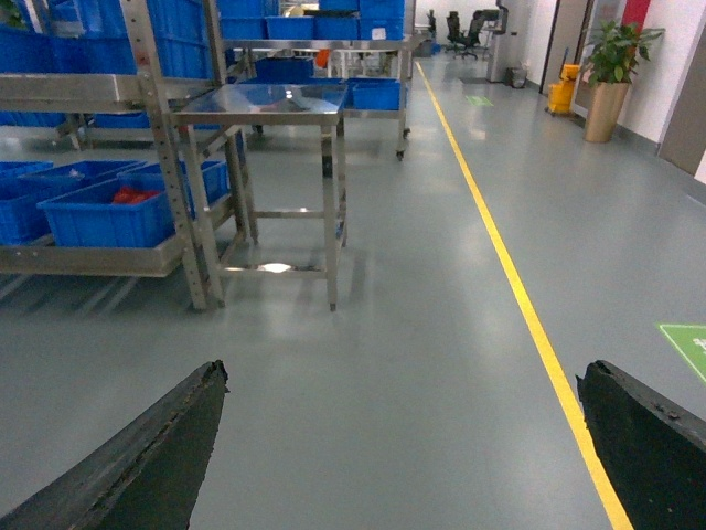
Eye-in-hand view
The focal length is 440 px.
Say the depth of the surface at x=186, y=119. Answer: 1.41 metres
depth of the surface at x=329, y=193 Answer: 1.52 metres
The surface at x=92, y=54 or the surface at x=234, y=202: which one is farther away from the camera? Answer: the surface at x=234, y=202
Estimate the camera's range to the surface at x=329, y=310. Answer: 1.81 metres
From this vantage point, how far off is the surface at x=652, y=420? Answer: 0.08 metres
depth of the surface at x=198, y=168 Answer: 1.51 metres
